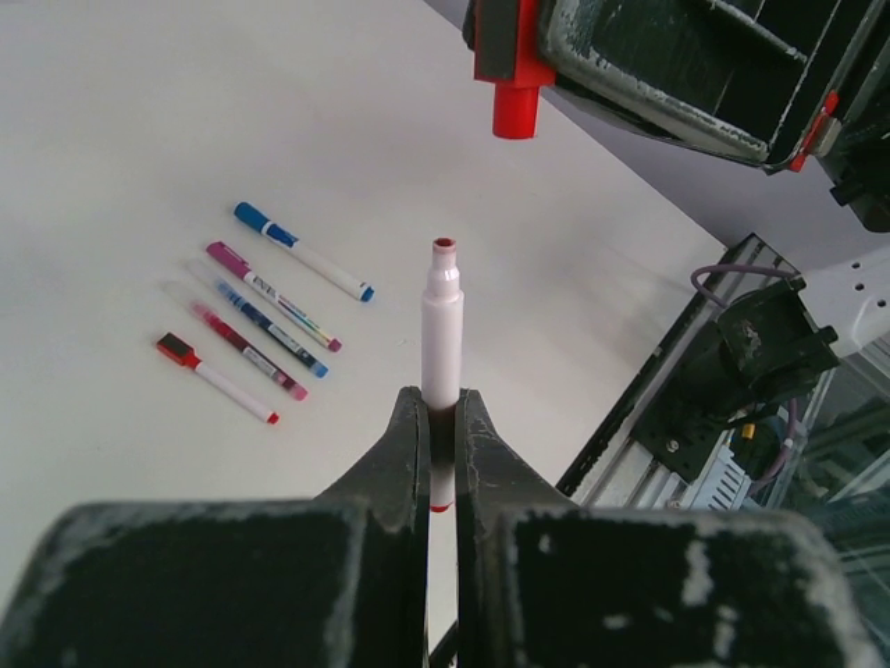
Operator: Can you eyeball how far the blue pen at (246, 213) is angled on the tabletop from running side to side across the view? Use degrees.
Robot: 29°
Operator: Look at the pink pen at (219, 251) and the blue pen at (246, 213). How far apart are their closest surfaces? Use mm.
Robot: 33 mm
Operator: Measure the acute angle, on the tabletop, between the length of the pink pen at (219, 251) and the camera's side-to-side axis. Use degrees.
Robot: 34°
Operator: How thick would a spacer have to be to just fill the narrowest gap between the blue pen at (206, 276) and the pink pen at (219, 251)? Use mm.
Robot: 9 mm
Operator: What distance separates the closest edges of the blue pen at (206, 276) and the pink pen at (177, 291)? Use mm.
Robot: 13 mm
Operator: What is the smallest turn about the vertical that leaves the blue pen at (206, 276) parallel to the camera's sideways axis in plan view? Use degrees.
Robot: 36°
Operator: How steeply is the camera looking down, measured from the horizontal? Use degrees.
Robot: 54°
